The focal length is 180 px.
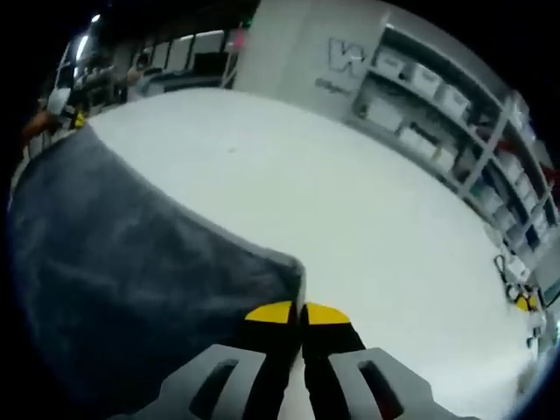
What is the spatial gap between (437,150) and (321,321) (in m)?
2.50

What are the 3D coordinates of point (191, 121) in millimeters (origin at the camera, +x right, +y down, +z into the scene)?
(-223, -215, 327)

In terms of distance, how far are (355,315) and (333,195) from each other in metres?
0.16

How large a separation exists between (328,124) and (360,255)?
0.55 meters

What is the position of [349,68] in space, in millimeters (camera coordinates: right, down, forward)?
(786, -2020, 1815)

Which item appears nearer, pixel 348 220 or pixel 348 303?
pixel 348 303

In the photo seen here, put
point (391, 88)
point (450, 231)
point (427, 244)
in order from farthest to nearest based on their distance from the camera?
point (391, 88), point (450, 231), point (427, 244)

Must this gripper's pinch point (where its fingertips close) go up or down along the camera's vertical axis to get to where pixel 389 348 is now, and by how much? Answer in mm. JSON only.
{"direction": "down", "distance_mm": 51}

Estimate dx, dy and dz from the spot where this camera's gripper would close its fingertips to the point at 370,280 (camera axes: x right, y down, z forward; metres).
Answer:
(0.063, 0.003, 0.029)

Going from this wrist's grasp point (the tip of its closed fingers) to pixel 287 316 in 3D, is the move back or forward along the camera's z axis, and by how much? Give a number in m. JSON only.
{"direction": "back", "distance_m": 0.038}

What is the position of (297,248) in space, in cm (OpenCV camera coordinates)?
(0.5, 2.7, 16.2)

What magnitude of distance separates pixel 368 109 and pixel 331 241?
215.2 cm

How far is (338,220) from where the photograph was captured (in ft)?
0.67

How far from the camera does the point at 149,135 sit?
0.25 meters

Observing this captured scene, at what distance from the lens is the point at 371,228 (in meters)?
0.21

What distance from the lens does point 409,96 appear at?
168.0 centimetres

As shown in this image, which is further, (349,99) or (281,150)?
(349,99)

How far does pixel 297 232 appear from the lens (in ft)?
0.58

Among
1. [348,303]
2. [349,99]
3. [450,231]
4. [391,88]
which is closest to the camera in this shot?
[348,303]

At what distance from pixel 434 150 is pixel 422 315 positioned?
7.774ft

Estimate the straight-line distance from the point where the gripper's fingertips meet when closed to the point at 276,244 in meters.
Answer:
0.05

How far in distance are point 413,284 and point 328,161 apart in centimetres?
24.8

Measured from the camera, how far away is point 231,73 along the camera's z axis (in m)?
2.09

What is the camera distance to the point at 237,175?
0.22 metres

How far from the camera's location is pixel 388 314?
13.2cm

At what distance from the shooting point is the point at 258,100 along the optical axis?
0.64 meters
